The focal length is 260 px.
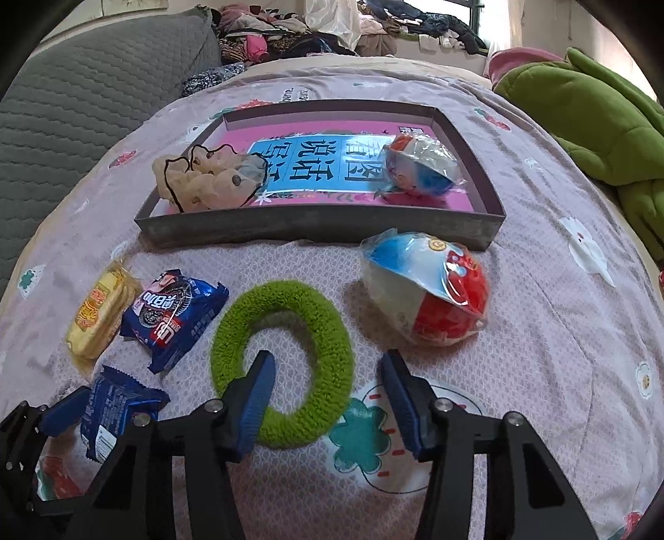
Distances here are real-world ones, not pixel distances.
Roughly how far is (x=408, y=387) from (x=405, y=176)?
0.149 m

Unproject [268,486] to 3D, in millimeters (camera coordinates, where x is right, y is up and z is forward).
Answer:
(-27, -87, 86)

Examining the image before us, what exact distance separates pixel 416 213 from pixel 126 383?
210 mm

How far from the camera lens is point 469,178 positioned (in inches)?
7.67

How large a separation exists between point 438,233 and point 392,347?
0.088 metres

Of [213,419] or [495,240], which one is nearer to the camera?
[213,419]

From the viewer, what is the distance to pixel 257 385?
0.094 m

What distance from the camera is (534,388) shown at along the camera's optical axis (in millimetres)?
102

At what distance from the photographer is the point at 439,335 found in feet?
0.337

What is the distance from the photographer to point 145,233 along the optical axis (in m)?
0.180

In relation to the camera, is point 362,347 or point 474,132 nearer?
point 362,347

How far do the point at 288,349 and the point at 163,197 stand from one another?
0.142 metres

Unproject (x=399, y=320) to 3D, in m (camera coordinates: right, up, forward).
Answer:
(0.032, -0.014, 0.113)

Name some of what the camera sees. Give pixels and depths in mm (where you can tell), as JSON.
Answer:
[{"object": "shallow grey box", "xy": [316, 229], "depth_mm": 170}, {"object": "green fuzzy ring", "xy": [286, 362]}, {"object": "beige cloth", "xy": [208, 179], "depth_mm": 162}]

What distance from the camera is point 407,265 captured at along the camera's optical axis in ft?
0.337

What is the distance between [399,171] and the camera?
0.564ft

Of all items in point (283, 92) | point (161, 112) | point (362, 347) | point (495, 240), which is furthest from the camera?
point (161, 112)

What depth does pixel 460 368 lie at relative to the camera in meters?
0.116
